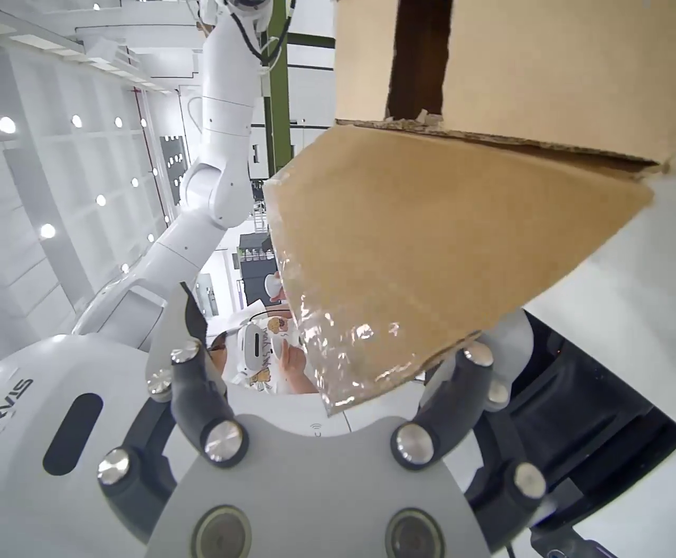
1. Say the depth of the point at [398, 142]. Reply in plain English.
In this image, the depth of the point at [398, 142] is roughly 6.5 in.
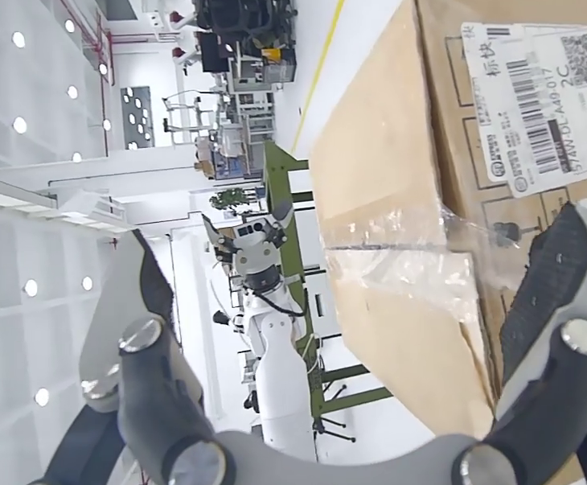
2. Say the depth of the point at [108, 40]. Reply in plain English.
In this image, the depth of the point at [108, 40] is roughly 267.0 in.
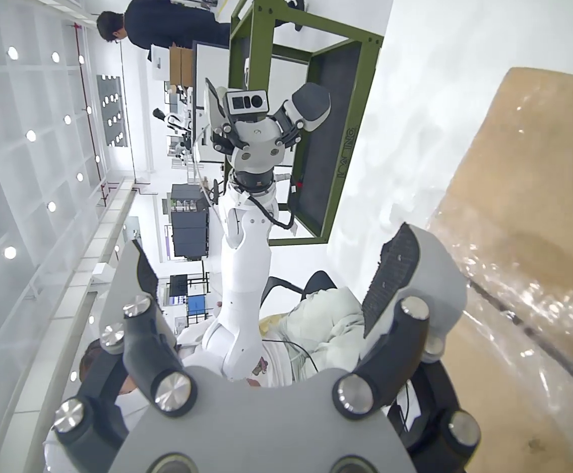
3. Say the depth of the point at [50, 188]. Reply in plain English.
In this image, the depth of the point at [50, 188] is roughly 184.0 in.
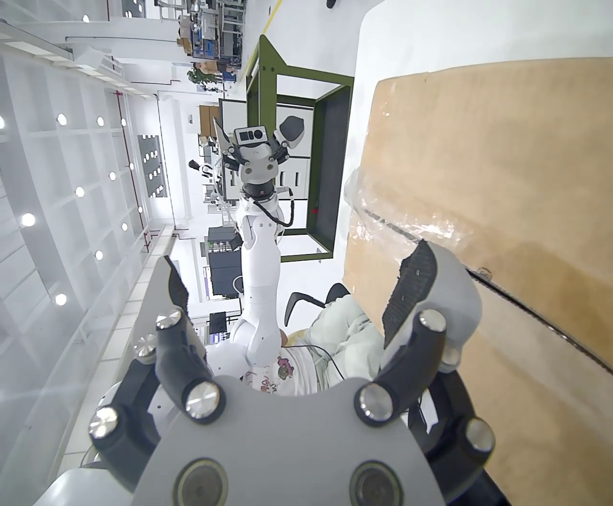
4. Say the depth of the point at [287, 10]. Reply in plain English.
In this image, the depth of the point at [287, 10] is roughly 94.7 in.
